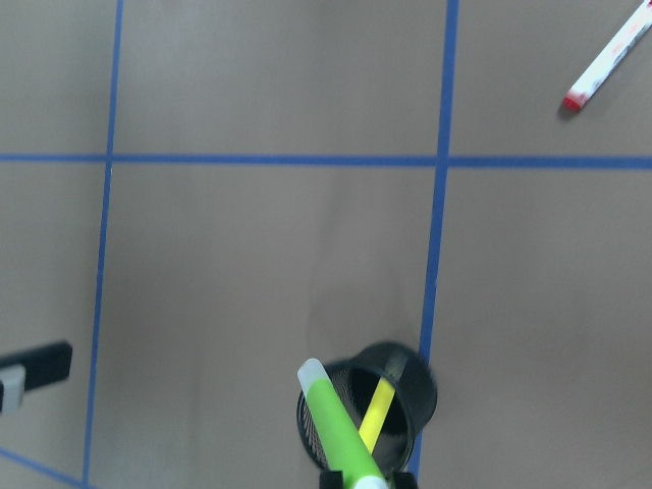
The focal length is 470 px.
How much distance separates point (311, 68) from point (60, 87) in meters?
0.333

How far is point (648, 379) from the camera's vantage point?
1.087ft

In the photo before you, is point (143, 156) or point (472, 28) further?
point (143, 156)

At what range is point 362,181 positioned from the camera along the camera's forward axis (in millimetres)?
434

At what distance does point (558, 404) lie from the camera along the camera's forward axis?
1.153 feet

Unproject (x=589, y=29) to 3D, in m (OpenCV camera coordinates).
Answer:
(0.196, -0.159, 0.349)

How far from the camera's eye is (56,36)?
57.7 cm

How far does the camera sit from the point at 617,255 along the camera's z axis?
0.343 metres

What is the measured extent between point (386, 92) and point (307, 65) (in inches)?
3.47

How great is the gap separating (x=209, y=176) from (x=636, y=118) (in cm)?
38.7

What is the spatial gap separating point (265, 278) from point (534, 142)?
269 millimetres

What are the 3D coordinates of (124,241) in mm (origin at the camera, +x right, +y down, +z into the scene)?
(-221, -1, 516)

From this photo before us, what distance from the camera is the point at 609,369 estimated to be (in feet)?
1.118

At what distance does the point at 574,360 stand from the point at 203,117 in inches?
16.46

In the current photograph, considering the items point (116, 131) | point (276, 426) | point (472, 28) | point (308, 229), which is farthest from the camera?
point (116, 131)

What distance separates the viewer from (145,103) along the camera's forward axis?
0.533 meters

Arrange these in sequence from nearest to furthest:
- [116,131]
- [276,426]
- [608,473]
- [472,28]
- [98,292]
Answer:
[608,473]
[472,28]
[276,426]
[98,292]
[116,131]

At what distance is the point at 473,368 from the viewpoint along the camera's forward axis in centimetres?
37.8

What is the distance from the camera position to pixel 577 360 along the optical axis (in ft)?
1.146

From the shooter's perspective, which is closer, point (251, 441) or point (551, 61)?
point (551, 61)

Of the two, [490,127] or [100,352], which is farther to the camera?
[100,352]

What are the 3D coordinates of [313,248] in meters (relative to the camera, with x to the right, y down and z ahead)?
(-0.012, 0.005, 0.451)

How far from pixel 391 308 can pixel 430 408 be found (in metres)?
0.088
